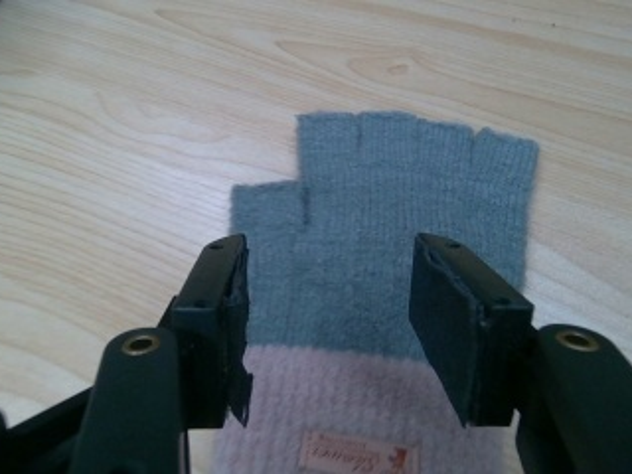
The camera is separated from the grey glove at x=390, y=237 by 6.0 inches.
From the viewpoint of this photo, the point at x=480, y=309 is 2.8 inches away.
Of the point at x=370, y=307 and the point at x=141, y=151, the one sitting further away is the point at x=141, y=151.
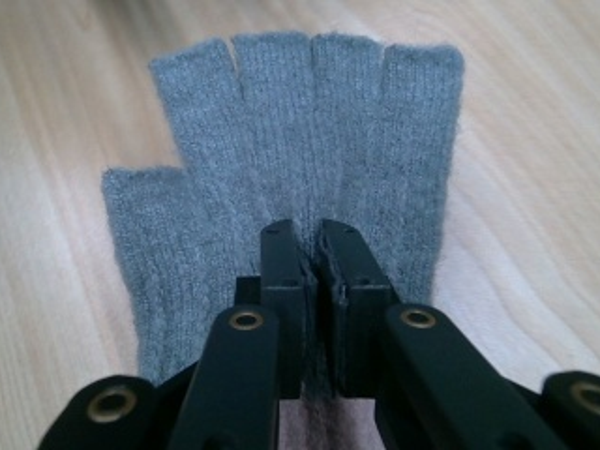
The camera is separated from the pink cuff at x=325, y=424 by 3.7 inches.
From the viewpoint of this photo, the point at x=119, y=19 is 7.5 inches away.
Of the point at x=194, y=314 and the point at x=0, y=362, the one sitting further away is the point at x=0, y=362.
